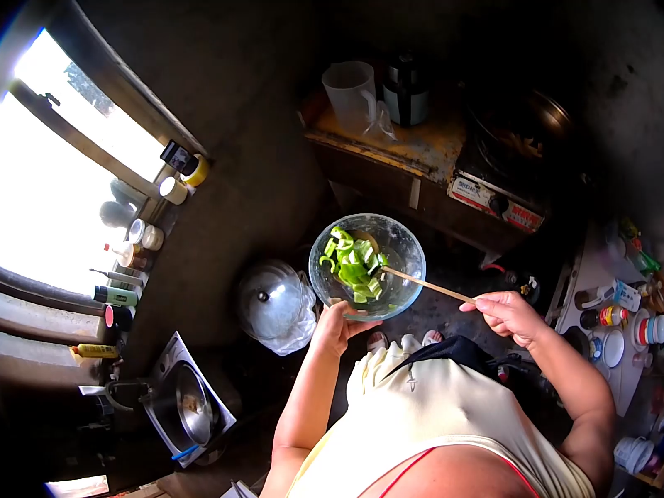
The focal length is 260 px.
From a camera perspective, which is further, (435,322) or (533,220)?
(435,322)

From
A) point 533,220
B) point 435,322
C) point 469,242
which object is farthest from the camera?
point 435,322

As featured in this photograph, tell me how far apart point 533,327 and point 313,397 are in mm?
358

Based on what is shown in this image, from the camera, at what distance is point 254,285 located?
1.148 m

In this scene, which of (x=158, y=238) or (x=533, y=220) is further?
(x=158, y=238)

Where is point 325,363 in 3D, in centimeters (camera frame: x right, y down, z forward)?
(-1.5, 18.3, 38.2)

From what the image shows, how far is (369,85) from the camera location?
0.598 meters

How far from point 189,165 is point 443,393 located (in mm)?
945

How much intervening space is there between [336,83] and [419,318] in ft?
3.946

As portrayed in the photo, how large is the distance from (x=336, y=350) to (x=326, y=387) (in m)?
0.066

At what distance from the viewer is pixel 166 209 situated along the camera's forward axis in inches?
30.44

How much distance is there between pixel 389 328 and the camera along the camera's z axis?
1481 millimetres

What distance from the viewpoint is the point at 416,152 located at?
72.3cm

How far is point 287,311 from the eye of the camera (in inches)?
39.87

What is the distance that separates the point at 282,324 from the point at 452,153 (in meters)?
0.897

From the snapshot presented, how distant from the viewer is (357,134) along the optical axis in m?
0.734

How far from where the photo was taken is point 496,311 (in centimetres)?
32.0

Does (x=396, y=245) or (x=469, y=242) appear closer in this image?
(x=396, y=245)

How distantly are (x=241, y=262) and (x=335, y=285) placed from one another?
86.1 centimetres

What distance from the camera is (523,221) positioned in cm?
52.6

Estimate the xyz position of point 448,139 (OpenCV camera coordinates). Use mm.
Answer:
(369, -361, 711)

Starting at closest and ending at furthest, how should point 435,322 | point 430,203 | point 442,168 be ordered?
point 442,168 < point 430,203 < point 435,322

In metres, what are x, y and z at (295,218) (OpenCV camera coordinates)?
(-0.234, -0.194, 1.604)
